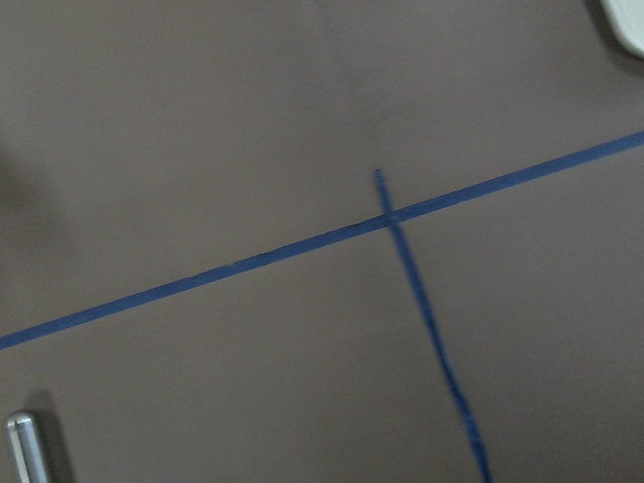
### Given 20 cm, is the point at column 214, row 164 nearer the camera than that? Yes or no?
No.

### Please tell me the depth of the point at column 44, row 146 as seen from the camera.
About 37.5 cm.

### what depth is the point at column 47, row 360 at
About 36.8 cm.

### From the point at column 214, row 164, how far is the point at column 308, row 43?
About 11.9 cm.

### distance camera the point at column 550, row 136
About 34.9 cm.

